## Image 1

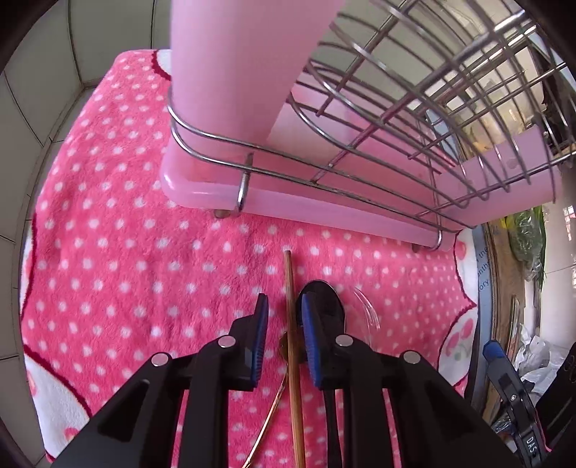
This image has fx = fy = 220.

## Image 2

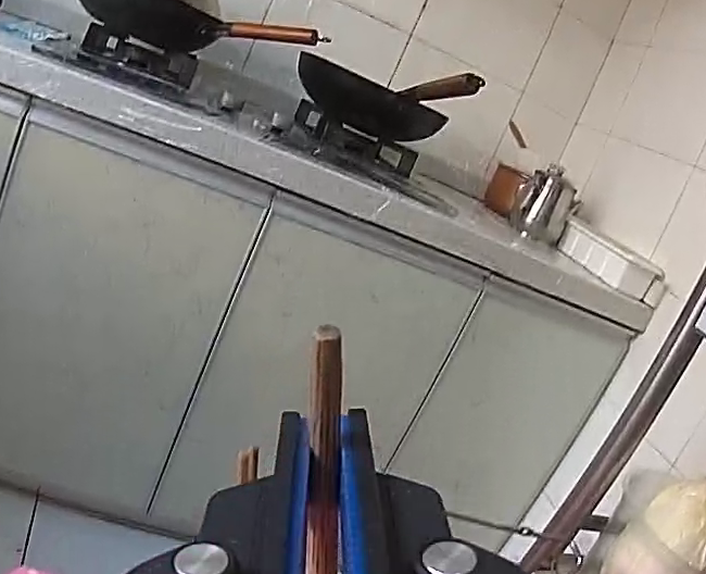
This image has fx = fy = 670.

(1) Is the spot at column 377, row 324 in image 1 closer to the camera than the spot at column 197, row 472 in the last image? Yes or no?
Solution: yes
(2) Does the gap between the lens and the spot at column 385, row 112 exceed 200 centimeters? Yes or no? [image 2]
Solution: no
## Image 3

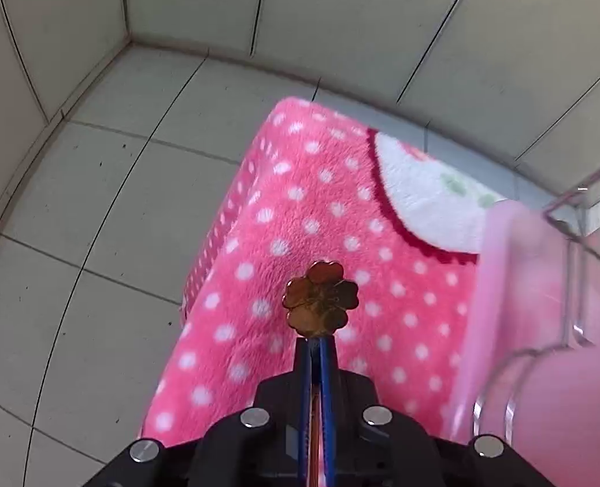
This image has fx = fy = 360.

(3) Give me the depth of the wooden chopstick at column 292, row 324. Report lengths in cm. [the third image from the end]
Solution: 13.7 centimeters
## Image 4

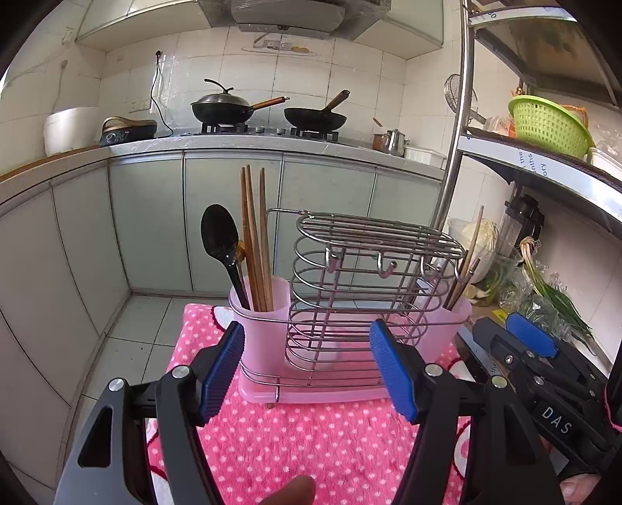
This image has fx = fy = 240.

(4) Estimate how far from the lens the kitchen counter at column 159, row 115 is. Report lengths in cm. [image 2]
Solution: 91.6 centimeters
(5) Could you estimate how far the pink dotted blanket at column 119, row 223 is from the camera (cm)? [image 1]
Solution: 11.4 centimeters
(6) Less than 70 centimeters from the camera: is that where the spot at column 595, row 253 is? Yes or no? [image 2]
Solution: no
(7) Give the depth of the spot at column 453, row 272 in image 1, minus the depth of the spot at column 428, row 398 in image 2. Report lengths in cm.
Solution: -99.1 centimeters
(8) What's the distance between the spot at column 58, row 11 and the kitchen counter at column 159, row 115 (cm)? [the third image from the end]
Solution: 65.9 centimeters
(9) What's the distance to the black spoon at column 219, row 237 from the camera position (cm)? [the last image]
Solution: 20.7 centimeters
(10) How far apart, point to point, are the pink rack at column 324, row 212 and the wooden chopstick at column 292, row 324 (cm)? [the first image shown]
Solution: 7.3 centimeters
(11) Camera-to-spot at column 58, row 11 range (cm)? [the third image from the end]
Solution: 130.8 centimeters
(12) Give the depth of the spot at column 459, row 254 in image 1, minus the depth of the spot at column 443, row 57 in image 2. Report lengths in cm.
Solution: -132.0 centimeters
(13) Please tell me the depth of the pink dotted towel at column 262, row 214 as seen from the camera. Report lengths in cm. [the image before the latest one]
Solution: 16.9 centimeters
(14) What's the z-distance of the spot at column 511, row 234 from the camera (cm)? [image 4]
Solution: 52.6 centimeters
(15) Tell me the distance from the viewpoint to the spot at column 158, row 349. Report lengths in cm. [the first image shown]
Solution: 10.8 centimeters
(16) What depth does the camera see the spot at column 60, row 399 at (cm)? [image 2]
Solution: 105.9 centimeters
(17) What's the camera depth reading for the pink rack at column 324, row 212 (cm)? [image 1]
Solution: 13.4 centimeters
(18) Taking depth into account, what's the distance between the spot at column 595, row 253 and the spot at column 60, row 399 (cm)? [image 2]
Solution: 106.9 centimeters
